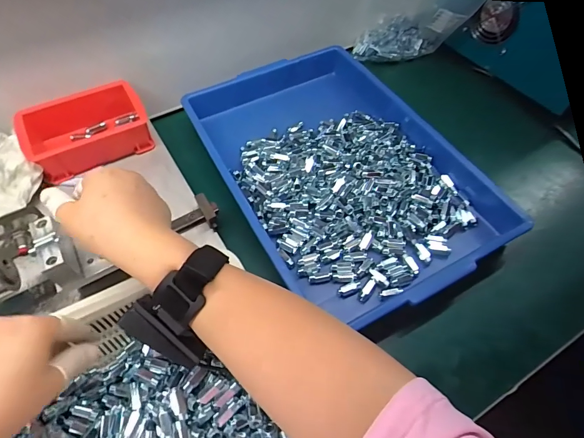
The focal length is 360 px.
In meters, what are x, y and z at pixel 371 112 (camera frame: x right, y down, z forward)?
(0.130, -0.173, 0.588)

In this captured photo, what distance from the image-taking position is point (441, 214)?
0.46 m

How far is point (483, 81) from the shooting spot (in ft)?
2.02

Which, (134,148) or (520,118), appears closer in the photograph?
(134,148)

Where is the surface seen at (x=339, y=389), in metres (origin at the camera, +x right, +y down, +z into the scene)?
(0.032, 0.115, 0.242)

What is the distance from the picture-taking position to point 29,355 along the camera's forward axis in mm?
238

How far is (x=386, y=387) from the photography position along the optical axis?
0.24 m

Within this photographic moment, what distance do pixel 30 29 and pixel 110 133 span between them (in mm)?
142

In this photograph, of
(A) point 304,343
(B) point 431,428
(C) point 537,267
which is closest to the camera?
(B) point 431,428

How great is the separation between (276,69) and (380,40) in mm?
216

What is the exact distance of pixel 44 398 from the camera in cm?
24.4

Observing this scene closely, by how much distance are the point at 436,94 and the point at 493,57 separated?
10.0cm

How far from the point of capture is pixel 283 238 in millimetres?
445

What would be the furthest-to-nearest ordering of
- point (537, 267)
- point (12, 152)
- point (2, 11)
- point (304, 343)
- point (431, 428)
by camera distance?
point (537, 267) > point (12, 152) > point (2, 11) > point (304, 343) > point (431, 428)

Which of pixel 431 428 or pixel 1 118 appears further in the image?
pixel 1 118

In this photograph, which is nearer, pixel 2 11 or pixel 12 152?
pixel 2 11

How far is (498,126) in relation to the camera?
1.936 ft

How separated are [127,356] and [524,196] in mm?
543

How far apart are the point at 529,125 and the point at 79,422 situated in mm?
688

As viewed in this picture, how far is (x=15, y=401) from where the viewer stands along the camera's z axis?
0.726 feet

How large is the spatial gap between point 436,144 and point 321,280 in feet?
0.84

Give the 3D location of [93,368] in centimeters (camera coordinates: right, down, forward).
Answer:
(-20.0, 15.0, 36.3)

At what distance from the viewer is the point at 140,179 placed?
12.45 inches
